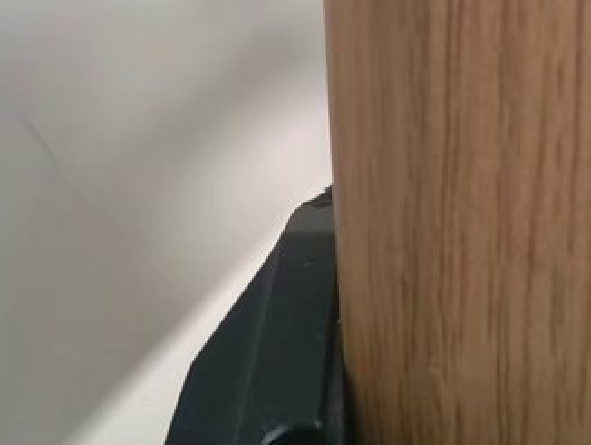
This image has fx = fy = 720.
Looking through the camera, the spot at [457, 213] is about 0.06 m away.
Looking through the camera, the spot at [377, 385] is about 0.06 m away.
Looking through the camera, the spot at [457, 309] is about 0.06 m away.
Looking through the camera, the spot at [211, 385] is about 0.07 m away.
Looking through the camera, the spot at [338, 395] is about 0.06 m away.
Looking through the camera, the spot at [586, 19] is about 0.05 m away.
